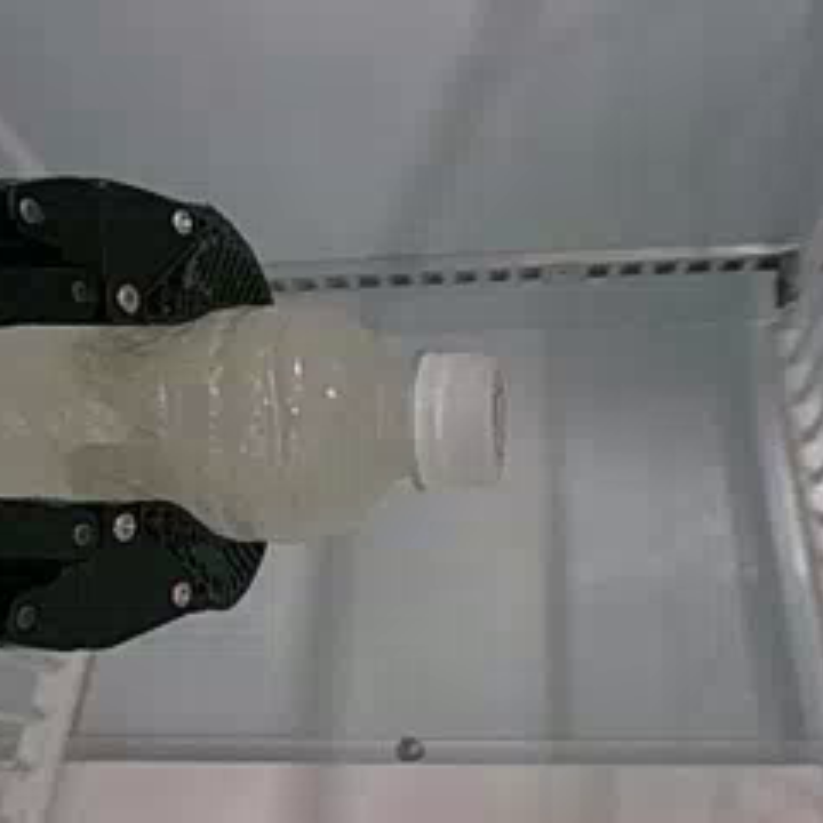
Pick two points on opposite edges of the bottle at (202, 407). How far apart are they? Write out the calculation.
Actual size ≈ 4.0 cm
Endpoints: (202, 317), (202, 522)
Size in pixels = 522 − 317 = 205 px
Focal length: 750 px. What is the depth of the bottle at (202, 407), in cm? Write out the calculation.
Distance from the camera = focal length × actual size / size in pixels = 750 × 4.0 / 205 = 14.6 cm
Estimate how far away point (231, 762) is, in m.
0.259
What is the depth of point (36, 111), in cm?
24.9
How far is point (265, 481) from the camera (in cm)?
14.4
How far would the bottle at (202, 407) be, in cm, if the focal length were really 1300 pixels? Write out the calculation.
Distance from the camera = focal length × actual size / size in pixels = 1300 × 4.0 / 205 = 25.4 cm
